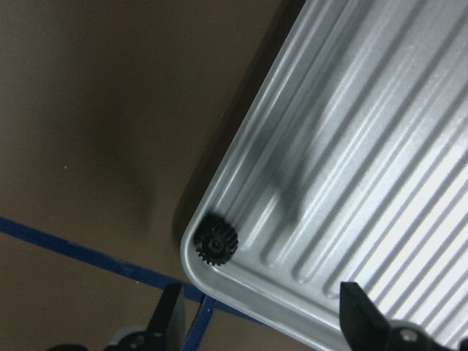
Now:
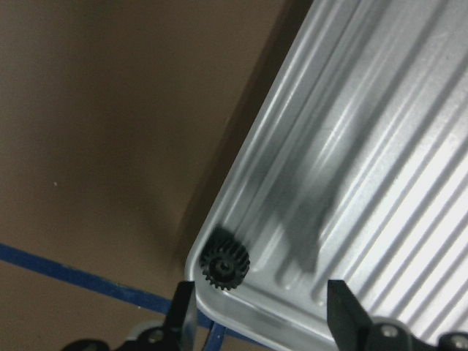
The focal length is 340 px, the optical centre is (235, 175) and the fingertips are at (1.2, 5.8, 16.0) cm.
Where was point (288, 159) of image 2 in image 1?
[274, 151]
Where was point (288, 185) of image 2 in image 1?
[274, 173]
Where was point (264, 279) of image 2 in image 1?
[251, 258]
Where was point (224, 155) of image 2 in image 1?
[218, 145]
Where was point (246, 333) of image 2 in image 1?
[233, 305]
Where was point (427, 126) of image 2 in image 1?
[394, 126]
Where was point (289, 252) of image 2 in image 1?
[273, 234]
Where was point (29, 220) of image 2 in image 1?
[40, 200]
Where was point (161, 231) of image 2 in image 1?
[160, 212]
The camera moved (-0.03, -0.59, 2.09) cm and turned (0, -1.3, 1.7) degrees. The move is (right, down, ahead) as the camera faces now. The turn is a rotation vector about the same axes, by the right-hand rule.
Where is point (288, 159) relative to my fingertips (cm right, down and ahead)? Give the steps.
Same point in image 1: (274, 151)
Lens distortion: small
Without the rotation = (274, 151) rotated by (0, 1.3, -1.7) degrees = (281, 150)
Disparity in y = 150 - 159 = -9 px, too small to triangulate
Depth ≈ 15.3 cm
Right of the camera = (x - centre x) × depth / focal length = (288 - 235) × 15.3 / 340 = 2.4 cm
Down from the camera = (y - centre y) × depth / focal length = (159 - 175) × 15.3 / 340 = -0.7 cm
From the fingertips = (right, down, depth) - fingertips = (2.4, -0.7, 15.3) - (1.2, 5.8, 16.0) = (1.2, -6.5, -0.7) cm
Between the fingers? no
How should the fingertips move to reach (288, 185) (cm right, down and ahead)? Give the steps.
Same point in image 1: (274, 173)
Lens distortion: small
Without the rotation = (274, 173) rotated by (0, 1.3, -1.7) degrees = (282, 172)
Disparity in y = 172 - 185 = -13 px
Pixels from centre = 172 - 175 = -3 px
Depth = (focal length × move down - pixels from centre × move ahead) / disparity = (340 × (-0.59) - (-3) × 2.09) / (-13) = (-200.6 - (-6.27)) / (-13) = -194.33 / (-13) = 14.9 cm
Right of the camera = (x - centre x) × depth / focal length = (288 - 235) × 14.9 / 340 = 2.3 cm
Down from the camera = (y - centre y) × depth / focal length = (185 - 175) × 14.9 / 340 = 0.4 cm
From the fingertips = (right, down, depth) - fingertips = (2.3, 0.4, 14.9) - (1.2, 5.8, 16.0) = (1.1, -5.4, -1.1) cm
Between the fingers? no
